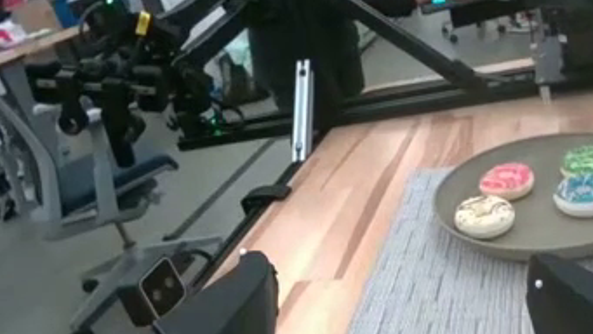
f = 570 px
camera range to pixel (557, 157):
52 centimetres
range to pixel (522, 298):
38 centimetres
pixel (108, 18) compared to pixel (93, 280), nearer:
pixel (108, 18)
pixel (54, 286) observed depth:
261 centimetres
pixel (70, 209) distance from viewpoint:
198 centimetres
